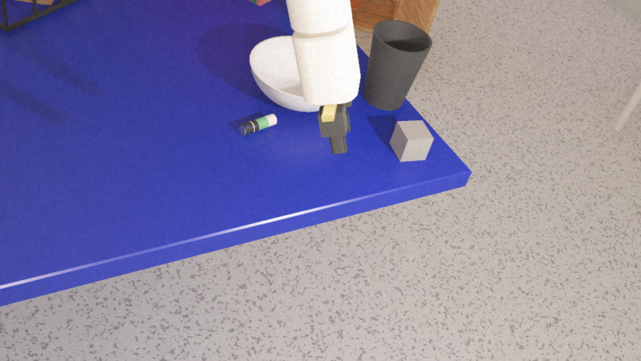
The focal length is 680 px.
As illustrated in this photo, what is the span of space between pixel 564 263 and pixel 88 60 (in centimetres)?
145.7

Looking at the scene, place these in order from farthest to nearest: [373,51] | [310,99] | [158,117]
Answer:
1. [373,51]
2. [158,117]
3. [310,99]

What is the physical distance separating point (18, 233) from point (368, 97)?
19.28 inches

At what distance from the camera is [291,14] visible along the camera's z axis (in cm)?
56.6

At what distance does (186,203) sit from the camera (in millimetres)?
752

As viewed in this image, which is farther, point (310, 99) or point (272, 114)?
point (272, 114)

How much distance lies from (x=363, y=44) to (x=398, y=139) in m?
1.73

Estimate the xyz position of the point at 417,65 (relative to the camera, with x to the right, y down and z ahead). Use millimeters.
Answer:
(128, -152, 904)

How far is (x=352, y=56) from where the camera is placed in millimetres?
581

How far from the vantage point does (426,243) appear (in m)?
1.85

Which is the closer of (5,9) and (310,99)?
(310,99)

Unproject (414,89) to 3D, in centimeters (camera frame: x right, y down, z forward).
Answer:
(32.9, -31.6, 239.0)

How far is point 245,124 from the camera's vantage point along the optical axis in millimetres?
848

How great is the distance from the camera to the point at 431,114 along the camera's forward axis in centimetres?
230.2

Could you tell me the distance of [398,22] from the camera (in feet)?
3.07

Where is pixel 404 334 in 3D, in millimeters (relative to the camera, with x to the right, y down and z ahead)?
(199, 363, 1617)

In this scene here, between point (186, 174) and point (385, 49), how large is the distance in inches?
12.02

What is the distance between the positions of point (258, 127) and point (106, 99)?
7.54 inches

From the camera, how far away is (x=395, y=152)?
2.914 feet

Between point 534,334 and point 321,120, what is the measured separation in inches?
50.88

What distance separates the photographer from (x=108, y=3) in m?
1.01

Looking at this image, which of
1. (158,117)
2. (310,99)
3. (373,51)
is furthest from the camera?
(373,51)
